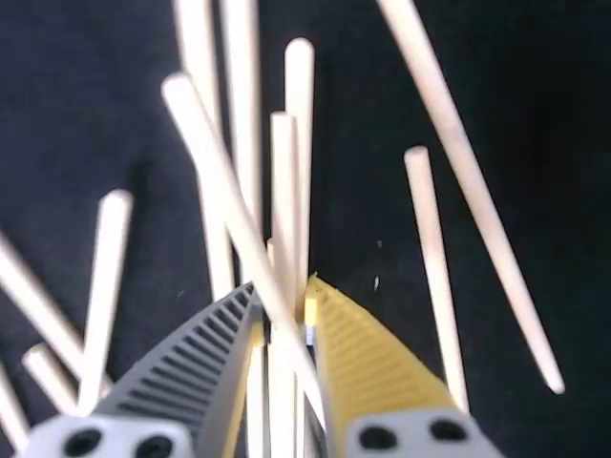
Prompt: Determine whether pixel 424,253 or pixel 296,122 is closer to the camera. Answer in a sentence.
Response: Of the two, pixel 424,253 and pixel 296,122, the one nearest the camera is pixel 296,122.

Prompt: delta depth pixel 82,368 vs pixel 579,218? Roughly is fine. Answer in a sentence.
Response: Taking pixel 579,218 as the reference, pixel 82,368 is farther away by 0.02 m.

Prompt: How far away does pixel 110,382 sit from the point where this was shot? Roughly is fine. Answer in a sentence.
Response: The depth of pixel 110,382 is 0.15 m.

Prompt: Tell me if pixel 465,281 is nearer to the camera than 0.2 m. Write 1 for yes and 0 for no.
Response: 1

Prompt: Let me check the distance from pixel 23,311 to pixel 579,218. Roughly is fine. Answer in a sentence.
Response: From pixel 23,311 to pixel 579,218 it is 0.17 m.

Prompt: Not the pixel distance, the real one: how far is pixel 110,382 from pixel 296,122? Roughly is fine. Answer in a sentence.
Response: A string stretched from pixel 110,382 to pixel 296,122 would measure 0.11 m.

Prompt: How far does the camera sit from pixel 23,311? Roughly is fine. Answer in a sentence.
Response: The camera sees pixel 23,311 at a depth of 0.13 m.

